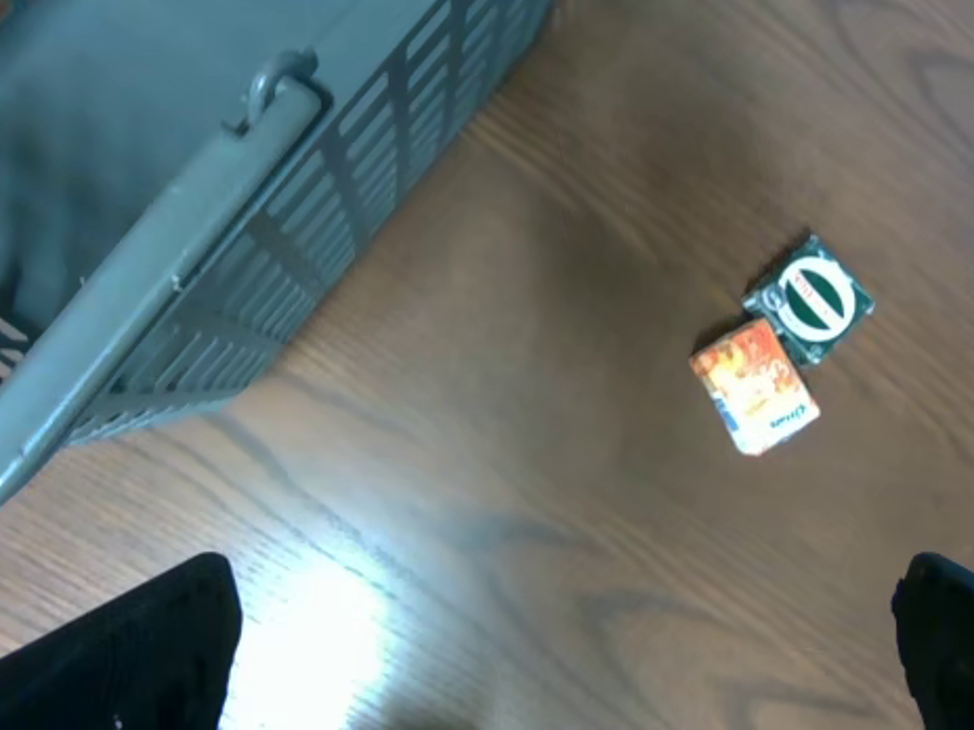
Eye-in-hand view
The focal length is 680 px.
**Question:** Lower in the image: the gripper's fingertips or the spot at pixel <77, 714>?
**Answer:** The spot at pixel <77, 714>

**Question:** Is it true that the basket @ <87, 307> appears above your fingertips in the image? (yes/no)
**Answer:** Yes

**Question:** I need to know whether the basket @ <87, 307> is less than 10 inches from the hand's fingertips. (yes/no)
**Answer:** Yes

